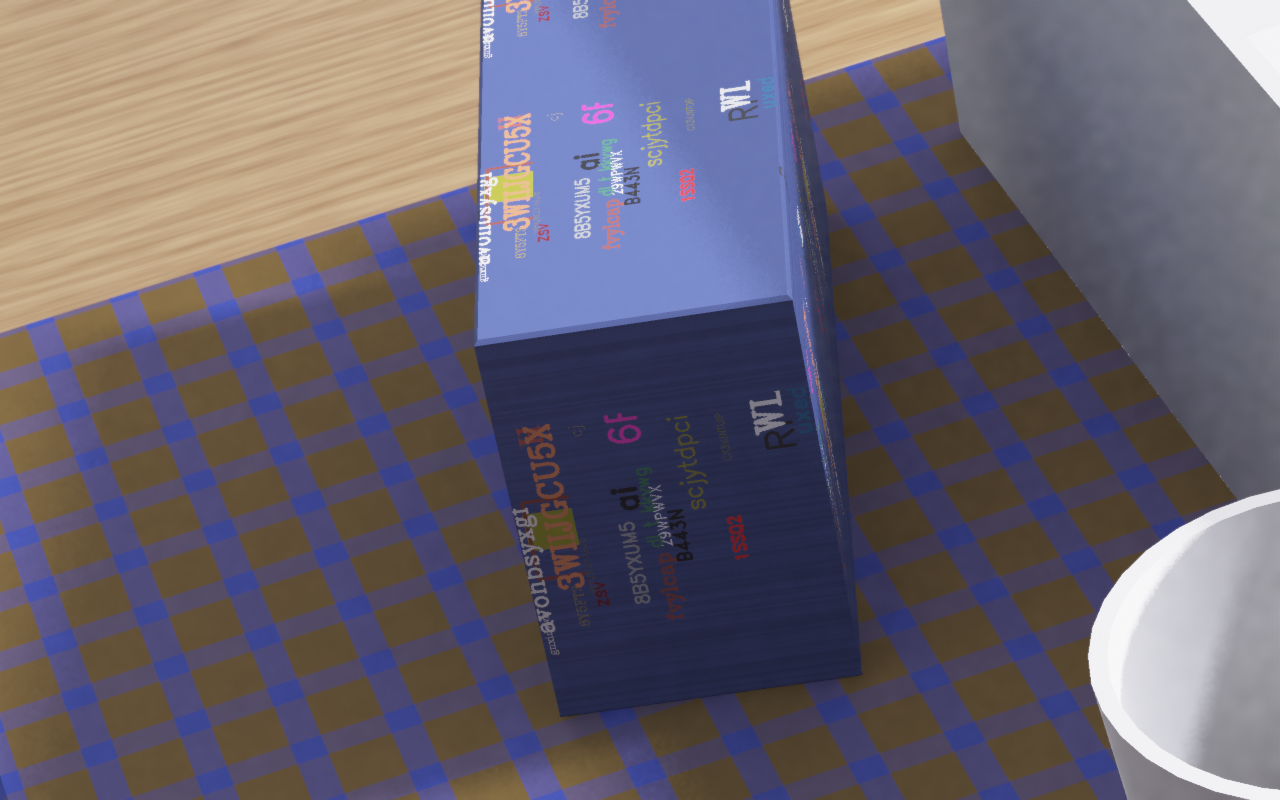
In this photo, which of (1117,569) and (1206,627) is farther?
(1117,569)

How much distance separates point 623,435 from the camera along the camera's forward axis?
946mm

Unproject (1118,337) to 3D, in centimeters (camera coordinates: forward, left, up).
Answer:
(105.2, -9.7, 1.3)

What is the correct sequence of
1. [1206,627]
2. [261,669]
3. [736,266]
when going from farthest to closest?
[261,669], [736,266], [1206,627]

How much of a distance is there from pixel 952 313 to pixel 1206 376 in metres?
0.086

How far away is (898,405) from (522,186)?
115 mm

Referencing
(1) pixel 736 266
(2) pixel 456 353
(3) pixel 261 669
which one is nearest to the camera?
(1) pixel 736 266

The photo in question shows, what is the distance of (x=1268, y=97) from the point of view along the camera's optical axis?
0.902 meters

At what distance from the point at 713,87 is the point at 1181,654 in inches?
7.57

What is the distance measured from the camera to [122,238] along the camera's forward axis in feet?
7.535

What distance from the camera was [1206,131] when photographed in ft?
3.098

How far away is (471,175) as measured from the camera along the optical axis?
229.0 cm

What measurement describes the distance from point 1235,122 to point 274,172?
142.1 centimetres

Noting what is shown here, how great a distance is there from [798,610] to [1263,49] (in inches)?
8.60

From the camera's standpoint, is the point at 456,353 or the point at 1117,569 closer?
the point at 1117,569

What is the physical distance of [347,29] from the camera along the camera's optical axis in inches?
94.71

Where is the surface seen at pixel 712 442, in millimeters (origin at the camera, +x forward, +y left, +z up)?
(948, -13, -8)

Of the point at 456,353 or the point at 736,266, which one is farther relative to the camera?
the point at 456,353

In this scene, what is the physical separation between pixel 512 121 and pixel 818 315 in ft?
0.239

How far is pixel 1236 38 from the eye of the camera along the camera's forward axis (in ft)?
3.007

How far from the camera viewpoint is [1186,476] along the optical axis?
1.014 metres

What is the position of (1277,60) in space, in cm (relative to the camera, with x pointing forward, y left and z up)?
(111.9, -13.8, 7.3)

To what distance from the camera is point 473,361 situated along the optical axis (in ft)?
3.560
